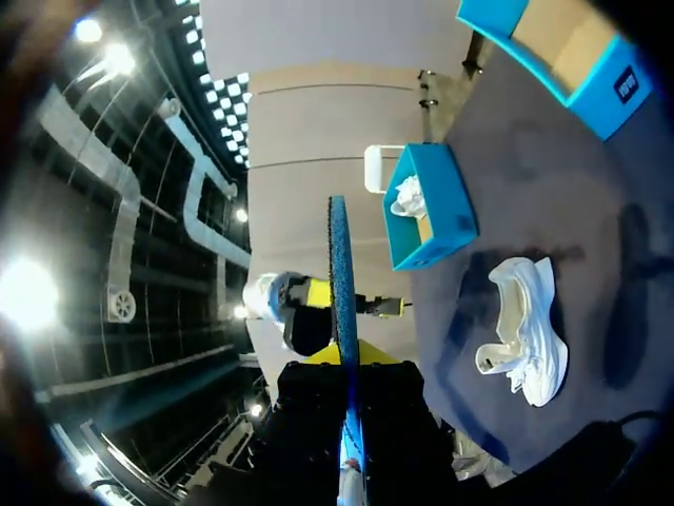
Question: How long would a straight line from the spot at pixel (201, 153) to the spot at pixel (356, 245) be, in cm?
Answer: 484.9 cm

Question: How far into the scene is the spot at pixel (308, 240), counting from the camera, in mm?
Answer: 2006 mm

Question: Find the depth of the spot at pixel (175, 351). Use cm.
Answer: 323.4 cm

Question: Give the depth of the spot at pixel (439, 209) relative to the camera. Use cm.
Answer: 51.1 cm

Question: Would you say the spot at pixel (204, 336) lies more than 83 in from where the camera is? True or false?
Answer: true

